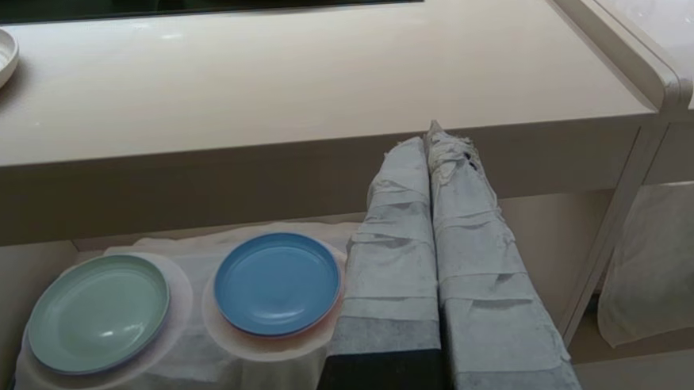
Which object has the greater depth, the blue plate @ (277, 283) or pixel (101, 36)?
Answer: The blue plate @ (277, 283)
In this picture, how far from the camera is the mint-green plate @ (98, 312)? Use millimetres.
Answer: 814 mm
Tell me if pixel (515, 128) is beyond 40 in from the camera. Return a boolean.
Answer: False
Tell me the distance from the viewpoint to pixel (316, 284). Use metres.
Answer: 0.828 m
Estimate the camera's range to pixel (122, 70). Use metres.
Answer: 0.532 m
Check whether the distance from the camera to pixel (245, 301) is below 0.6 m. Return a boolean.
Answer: False
